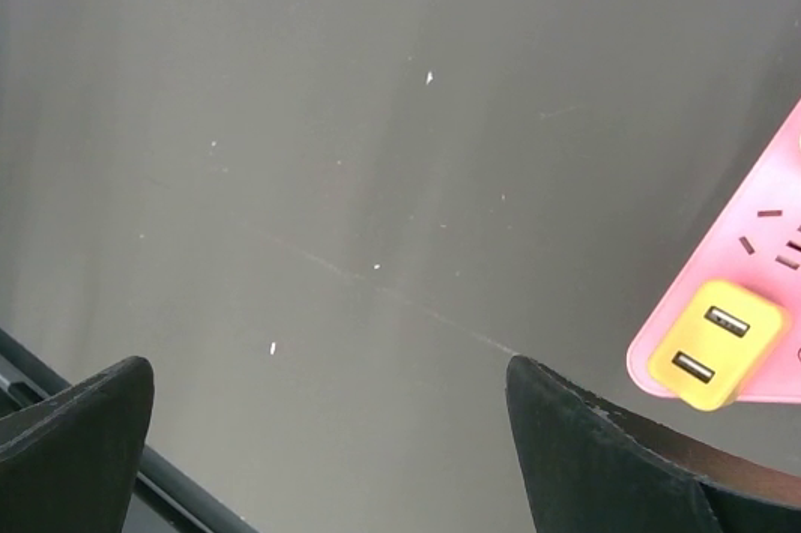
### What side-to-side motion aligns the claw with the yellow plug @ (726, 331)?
12.6 cm to the right

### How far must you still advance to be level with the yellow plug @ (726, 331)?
around 2.8 cm

